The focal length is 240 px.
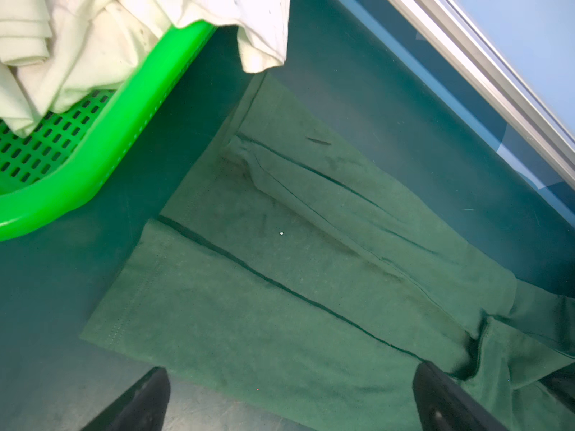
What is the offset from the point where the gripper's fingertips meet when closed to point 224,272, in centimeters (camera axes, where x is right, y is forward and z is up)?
(-5.6, 12.4, 0.6)

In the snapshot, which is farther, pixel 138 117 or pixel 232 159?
pixel 232 159

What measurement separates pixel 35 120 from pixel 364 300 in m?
0.315

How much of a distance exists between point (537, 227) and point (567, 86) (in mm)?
214

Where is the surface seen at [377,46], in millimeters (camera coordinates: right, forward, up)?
(127, 349, 223)

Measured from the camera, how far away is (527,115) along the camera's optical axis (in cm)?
32.5

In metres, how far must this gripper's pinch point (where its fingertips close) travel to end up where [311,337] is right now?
0.154

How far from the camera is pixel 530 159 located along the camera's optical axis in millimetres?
402

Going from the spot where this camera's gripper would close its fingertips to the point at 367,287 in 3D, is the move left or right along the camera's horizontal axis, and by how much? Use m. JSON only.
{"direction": "right", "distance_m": 0.089}

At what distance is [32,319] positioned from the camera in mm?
167

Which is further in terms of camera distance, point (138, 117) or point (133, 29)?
point (133, 29)

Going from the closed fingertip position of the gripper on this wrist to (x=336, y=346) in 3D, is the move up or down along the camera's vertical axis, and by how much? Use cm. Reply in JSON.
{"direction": "down", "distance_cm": 7.0}

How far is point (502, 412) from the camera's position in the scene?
305 mm

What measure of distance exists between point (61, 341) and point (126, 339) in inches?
1.60

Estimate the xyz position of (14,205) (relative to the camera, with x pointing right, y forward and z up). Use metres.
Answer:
(-0.119, 0.105, 0.004)

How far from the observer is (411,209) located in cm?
31.1

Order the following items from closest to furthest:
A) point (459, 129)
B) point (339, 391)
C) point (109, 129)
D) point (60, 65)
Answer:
point (109, 129), point (60, 65), point (339, 391), point (459, 129)

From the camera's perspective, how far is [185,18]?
0.142m

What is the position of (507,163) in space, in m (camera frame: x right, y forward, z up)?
(0.381, 0.418, 0.084)

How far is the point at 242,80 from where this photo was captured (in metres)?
0.263

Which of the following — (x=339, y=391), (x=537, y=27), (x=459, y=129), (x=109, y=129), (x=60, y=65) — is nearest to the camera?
(x=109, y=129)

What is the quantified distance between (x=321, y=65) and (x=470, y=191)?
11.12 inches

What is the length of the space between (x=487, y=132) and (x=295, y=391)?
45.7 cm

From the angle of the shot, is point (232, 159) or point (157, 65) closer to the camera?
point (157, 65)

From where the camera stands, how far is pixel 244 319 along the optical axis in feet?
0.703

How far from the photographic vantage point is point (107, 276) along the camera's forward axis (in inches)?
7.36

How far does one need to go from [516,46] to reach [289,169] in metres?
0.326
